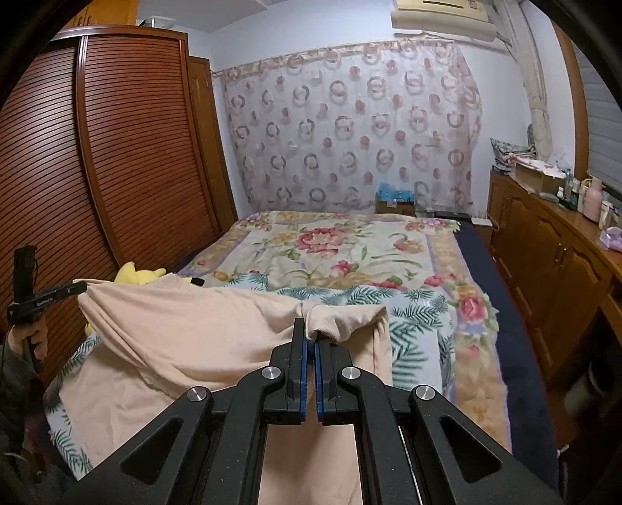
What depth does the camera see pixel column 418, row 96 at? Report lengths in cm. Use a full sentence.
Pixel column 418, row 96 lies at roughly 136.8 centimeters from the camera.
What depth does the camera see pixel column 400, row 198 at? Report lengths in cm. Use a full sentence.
The depth of pixel column 400, row 198 is 171.6 centimeters.
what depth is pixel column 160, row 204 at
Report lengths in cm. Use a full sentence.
The range from the camera to pixel column 160, row 204 is 97.4 centimeters.
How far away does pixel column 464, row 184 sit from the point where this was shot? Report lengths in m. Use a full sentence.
The camera sees pixel column 464, row 184 at a depth of 1.591 meters.
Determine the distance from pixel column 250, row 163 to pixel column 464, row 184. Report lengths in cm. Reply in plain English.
Straight-line distance, pixel column 250, row 163 to pixel column 464, row 184: 188.2 centimeters.
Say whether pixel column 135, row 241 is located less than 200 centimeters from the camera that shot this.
Yes
